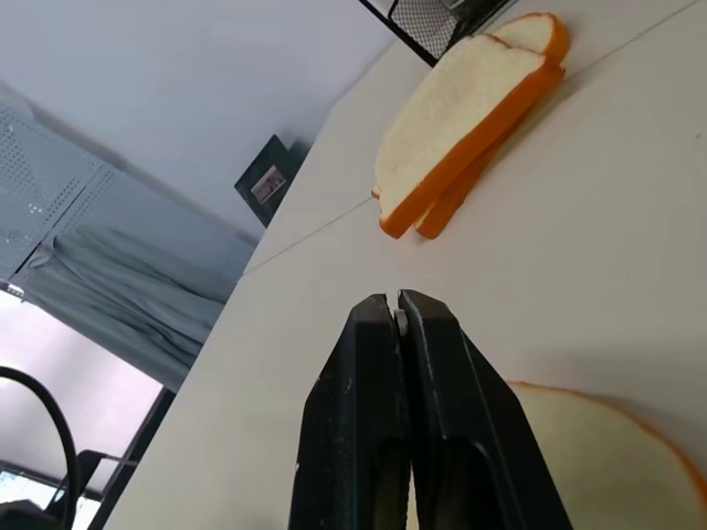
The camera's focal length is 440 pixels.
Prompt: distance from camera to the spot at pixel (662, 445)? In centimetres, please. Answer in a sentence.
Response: From the viewpoint of this photo, the spot at pixel (662, 445) is 9.2 centimetres away.

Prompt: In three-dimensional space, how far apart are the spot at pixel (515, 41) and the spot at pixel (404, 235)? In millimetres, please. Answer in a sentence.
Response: In the real scene, the spot at pixel (515, 41) and the spot at pixel (404, 235) are separated by 127 millimetres, point to point.

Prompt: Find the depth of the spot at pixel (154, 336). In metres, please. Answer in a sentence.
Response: Looking through the camera, the spot at pixel (154, 336) is about 1.375 metres away.

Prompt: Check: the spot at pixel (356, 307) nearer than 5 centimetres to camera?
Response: no

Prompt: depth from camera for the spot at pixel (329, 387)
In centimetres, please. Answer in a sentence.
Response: From the viewpoint of this photo, the spot at pixel (329, 387) is 6.9 centimetres away.

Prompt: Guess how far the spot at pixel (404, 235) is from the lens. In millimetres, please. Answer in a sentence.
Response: Measured from the camera, the spot at pixel (404, 235) is 273 millimetres away.

